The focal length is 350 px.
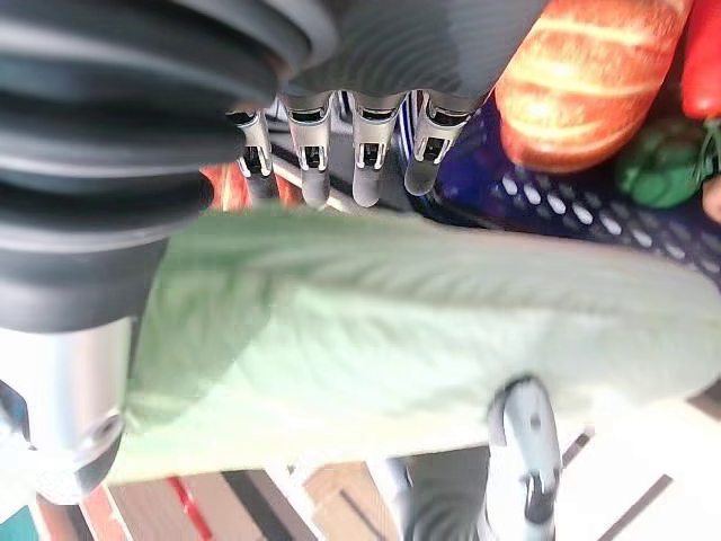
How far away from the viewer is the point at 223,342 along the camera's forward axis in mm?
93

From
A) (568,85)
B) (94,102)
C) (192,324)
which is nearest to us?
(94,102)

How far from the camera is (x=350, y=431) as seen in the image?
4.57 inches

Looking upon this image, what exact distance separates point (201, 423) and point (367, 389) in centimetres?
4.9

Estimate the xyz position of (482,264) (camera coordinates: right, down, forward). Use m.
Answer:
(0.048, -0.008, 0.123)

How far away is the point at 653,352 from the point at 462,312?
8.4 cm

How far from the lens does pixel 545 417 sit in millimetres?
111

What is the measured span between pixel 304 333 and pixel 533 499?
0.298ft

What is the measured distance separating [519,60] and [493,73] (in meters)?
0.302

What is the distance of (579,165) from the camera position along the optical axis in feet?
1.163

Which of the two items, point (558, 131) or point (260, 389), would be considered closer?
point (260, 389)

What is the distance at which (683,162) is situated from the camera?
0.344m

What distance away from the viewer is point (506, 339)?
0.366 feet

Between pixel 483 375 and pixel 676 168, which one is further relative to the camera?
pixel 676 168

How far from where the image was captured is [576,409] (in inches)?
4.78

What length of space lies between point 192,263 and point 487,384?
0.310 feet

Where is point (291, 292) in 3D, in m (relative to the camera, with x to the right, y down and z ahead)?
(-0.013, 0.001, 0.091)

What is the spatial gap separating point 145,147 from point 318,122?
92 millimetres

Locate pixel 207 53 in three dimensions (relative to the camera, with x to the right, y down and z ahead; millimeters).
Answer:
(-17, -29, 44)

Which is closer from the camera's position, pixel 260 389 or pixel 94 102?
pixel 94 102

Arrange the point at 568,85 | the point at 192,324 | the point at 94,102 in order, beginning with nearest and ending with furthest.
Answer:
the point at 94,102 → the point at 192,324 → the point at 568,85

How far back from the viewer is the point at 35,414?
0.220 feet

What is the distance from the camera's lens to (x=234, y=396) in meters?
0.098
